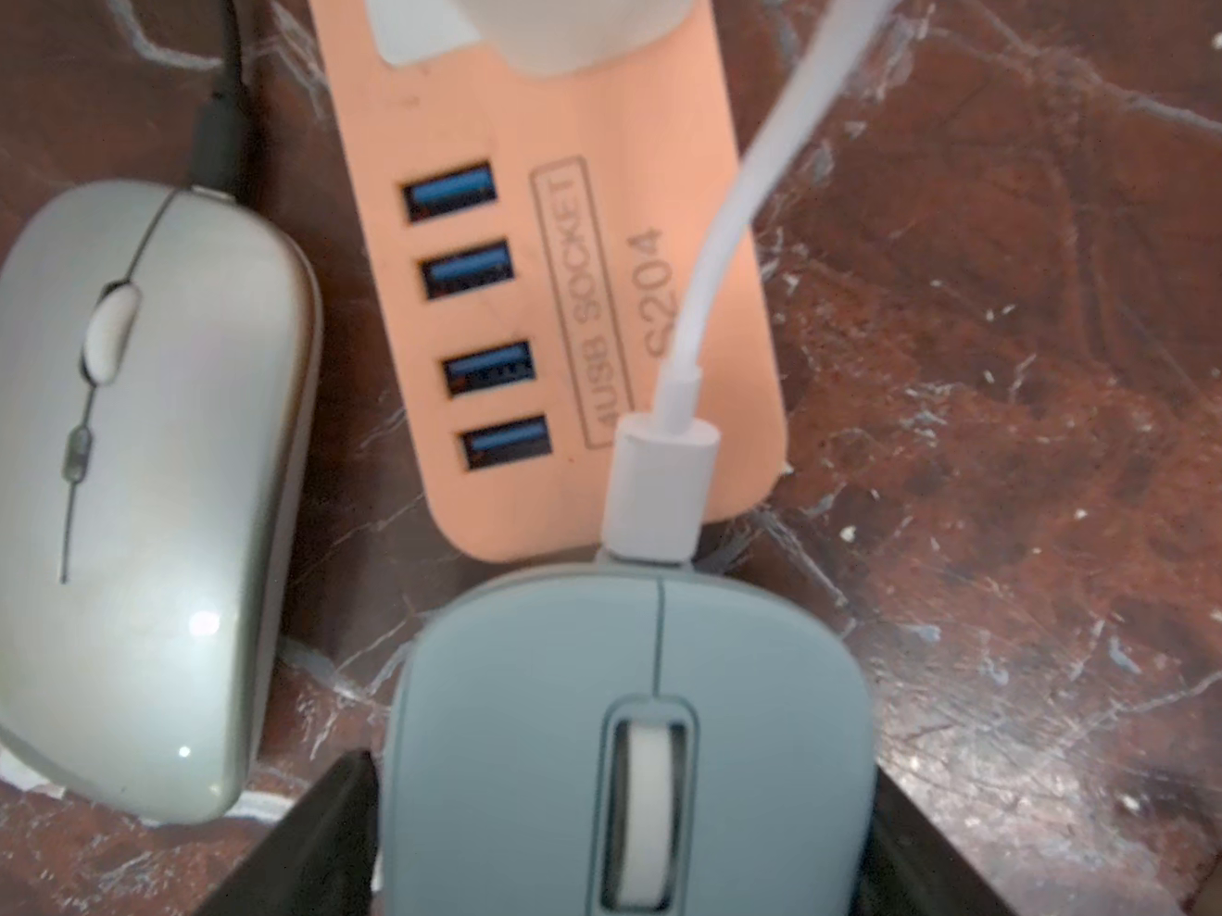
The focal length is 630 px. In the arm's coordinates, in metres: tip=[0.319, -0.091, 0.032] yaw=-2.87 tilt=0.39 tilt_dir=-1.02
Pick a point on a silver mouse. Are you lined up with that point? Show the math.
Silver mouse: pixel (132, 491)
Going straight down, the gripper lands at: (615, 700)
Offset right in the image ≈ -0.074 m
Offset up in the image ≈ 0.040 m
Image right, in the arm's axes = (cos(yaw), sin(yaw)) = (cos(-2.87), sin(-2.87)) = (-0.963, -0.268)
Image up, in the arm's axes = (-sin(yaw), cos(yaw)) = (0.268, -0.963)
Move = offset right × image right + offset up × image up = -0.074 × (-0.963, -0.268) + 0.040 × (0.268, -0.963) = (0.082, -0.019) m
Target = tip + move = (0.319, -0.091) + (0.082, -0.019) = (0.401, -0.110) m
Distance to move = √(0.082² + (-0.019)²) = 0.084 m
Lined up (within 0.02 m)? 0.084 ≥ 0.02, so no
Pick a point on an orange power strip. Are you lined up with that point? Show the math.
Orange power strip: pixel (563, 309)
Going straight down, the gripper lands at: (615, 700)
Offset right in the image ≈ -0.004 m
Offset up in the image ≈ 0.065 m
Image right, in the arm's axes = (cos(yaw), sin(yaw)) = (cos(-2.87), sin(-2.87)) = (-0.963, -0.268)
Image up, in the arm's axes = (-sin(yaw), cos(yaw)) = (0.268, -0.963)
Move = offset right × image right + offset up × image up = -0.004 × (-0.963, -0.268) + 0.065 × (0.268, -0.963) = (0.021, -0.062) m
Target = tip + move = (0.319, -0.091) + (0.021, -0.062) = (0.340, -0.153) m
Distance to move = √(0.021² + (-0.062)²) = 0.065 m
Lined up (within 0.02 m)? 0.065 ≥ 0.02, so no
